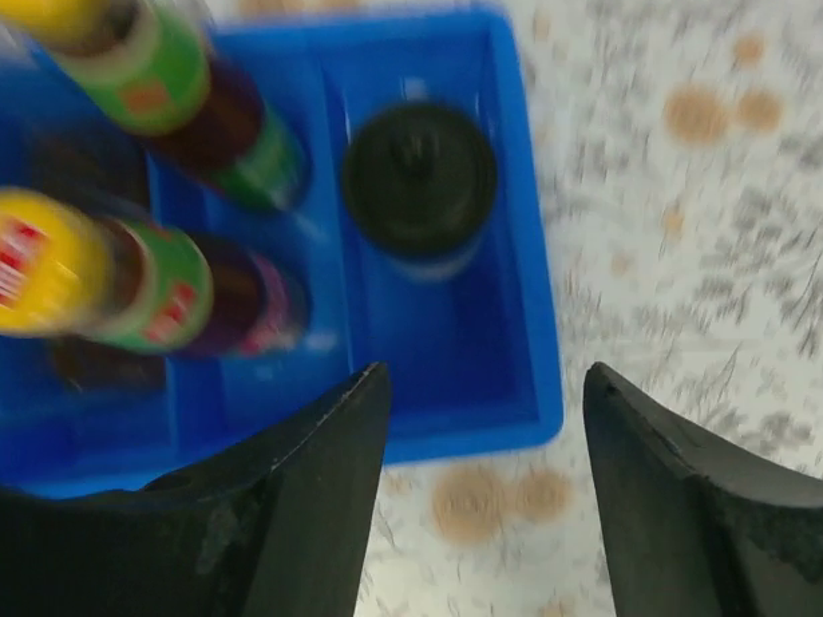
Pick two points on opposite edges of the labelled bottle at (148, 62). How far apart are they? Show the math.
Real size ≈ 4.1 cm
Edges: (104, 113), (185, 20)
Size in pixels = √((185 - 104)² + (113 - 20)²) = 123 px
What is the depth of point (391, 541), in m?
0.323
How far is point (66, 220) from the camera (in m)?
0.136
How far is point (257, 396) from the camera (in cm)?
32.2
